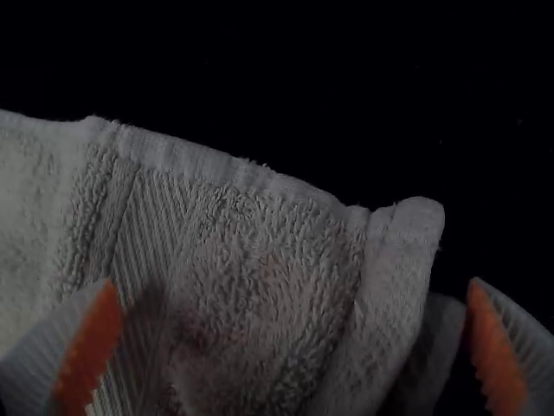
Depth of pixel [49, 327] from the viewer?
3.8in
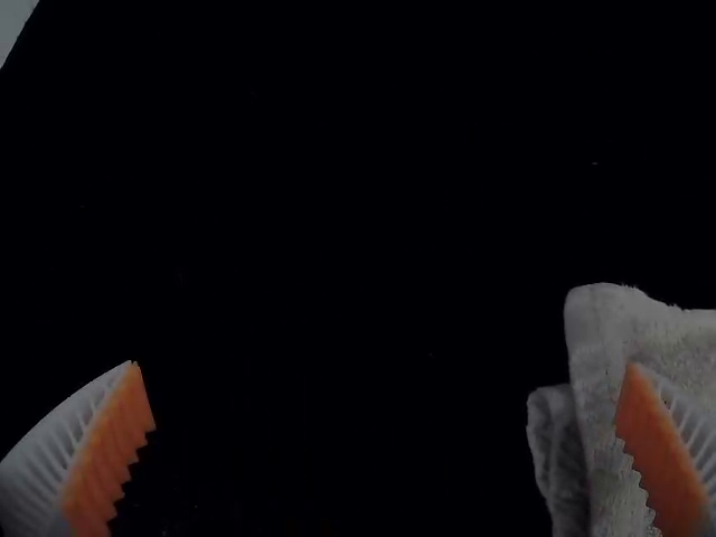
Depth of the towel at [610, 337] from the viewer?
7.2in
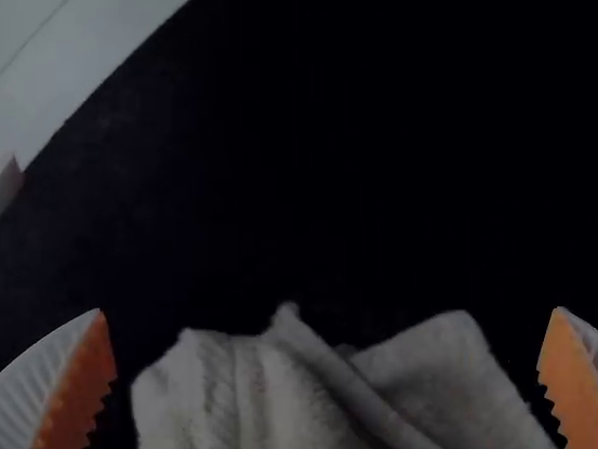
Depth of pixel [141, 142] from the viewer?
13.4in
